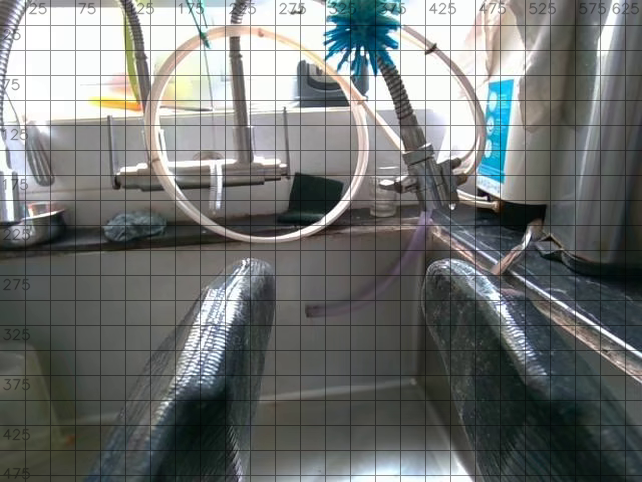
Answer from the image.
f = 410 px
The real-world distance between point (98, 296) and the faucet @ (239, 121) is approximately 25.8 cm.
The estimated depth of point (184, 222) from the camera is 46.7 cm.
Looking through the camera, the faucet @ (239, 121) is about 42.8 cm away.
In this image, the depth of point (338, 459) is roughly 43.5 cm.
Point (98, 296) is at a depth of 45.4 cm.
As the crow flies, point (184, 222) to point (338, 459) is 32.1 cm.
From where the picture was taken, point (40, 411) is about 43.6 cm away.
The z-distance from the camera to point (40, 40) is 46.5 cm.
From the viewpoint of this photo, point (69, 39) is 47.3 cm away.
